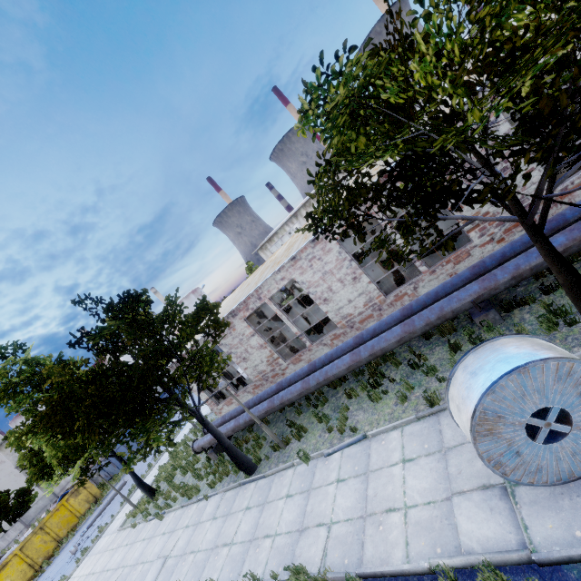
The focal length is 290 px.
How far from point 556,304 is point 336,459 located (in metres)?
6.83

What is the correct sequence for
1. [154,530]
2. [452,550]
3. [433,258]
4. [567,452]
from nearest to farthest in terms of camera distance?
[567,452] → [452,550] → [433,258] → [154,530]

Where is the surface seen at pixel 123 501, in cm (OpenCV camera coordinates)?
(-1170, 1483, 2041)

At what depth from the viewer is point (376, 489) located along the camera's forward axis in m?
6.62

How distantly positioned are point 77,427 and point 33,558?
26.7 meters

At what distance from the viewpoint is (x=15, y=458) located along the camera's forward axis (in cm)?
5028

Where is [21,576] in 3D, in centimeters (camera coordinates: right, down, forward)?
(-2027, 2150, 2188)

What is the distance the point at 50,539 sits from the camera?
23844mm

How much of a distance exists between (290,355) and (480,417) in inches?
613

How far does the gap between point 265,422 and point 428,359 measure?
8146 mm

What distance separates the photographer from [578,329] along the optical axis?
612cm

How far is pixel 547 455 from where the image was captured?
4.23 metres

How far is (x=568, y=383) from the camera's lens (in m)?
3.94

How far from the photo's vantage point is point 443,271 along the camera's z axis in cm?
1093

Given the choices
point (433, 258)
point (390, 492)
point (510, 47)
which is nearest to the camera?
point (510, 47)

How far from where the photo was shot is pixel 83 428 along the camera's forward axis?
8.14 m

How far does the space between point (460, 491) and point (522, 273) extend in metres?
5.21

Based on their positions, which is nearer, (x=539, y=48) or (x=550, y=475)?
(x=539, y=48)

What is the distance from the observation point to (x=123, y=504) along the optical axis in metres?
20.0

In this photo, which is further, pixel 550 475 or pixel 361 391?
pixel 361 391

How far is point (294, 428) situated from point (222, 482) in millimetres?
4449

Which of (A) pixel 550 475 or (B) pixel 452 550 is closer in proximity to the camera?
(A) pixel 550 475

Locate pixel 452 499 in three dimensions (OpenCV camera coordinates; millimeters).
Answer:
(2918, 3768, 5230)
